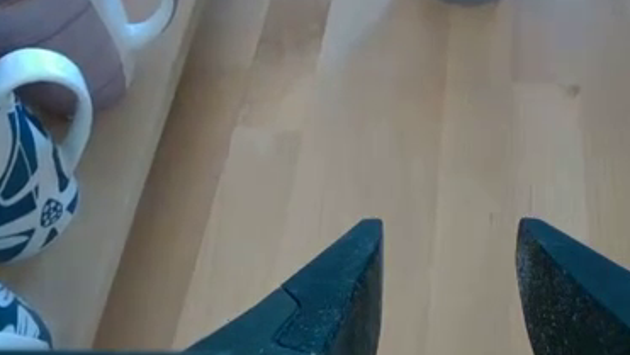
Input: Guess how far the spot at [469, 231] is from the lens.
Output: I'd say 0.330 meters.
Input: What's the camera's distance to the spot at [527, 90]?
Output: The depth is 0.367 meters.
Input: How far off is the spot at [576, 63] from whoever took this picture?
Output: Close to 0.371 meters.
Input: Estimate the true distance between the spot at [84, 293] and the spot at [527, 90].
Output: ~0.297 meters
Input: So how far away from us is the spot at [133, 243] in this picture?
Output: Roughly 0.359 meters from the viewpoint.
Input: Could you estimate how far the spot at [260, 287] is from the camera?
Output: I'd estimate 0.335 meters.
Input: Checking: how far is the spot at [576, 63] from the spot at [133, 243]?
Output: Roughly 0.322 meters.
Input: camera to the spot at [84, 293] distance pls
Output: It's roughly 0.302 meters from the lens.
